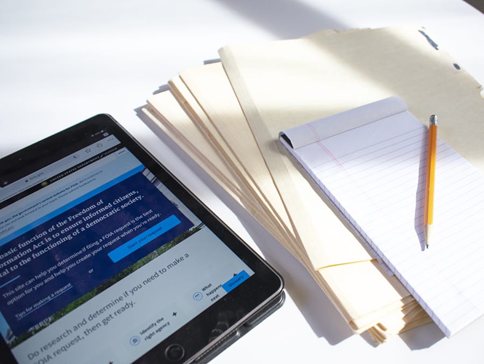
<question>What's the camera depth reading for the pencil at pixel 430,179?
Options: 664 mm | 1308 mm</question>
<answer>664 mm</answer>
